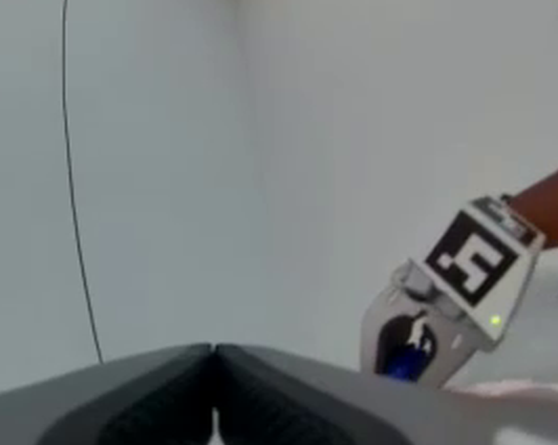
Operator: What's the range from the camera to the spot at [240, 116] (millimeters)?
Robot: About 1145 millimeters from the camera.
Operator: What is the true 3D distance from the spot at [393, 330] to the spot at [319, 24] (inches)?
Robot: Looks like 43.8 inches.
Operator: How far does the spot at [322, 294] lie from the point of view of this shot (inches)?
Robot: Maybe 37.3 inches.
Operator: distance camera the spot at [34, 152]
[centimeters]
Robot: Estimated at 59.8 centimeters.
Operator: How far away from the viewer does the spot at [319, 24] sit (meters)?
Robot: Its depth is about 1.045 meters.
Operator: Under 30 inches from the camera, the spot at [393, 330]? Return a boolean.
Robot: true
